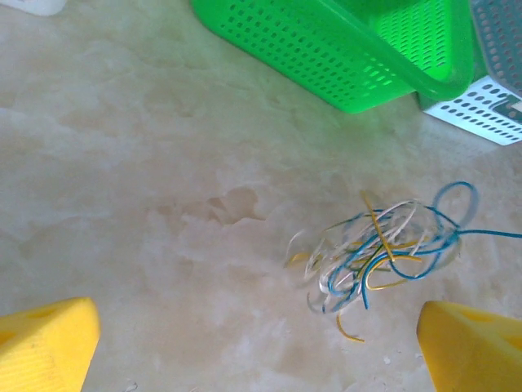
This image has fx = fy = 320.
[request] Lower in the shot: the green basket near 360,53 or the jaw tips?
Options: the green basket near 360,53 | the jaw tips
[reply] the jaw tips
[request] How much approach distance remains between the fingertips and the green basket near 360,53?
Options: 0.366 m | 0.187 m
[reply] 0.187 m
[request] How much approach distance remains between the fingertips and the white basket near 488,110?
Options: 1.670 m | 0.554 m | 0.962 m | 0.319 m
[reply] 0.319 m
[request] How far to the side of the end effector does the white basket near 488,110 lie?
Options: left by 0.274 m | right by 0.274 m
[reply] right by 0.274 m
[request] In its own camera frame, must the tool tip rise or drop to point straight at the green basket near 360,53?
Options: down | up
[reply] up
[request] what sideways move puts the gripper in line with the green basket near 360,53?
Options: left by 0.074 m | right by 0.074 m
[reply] right by 0.074 m
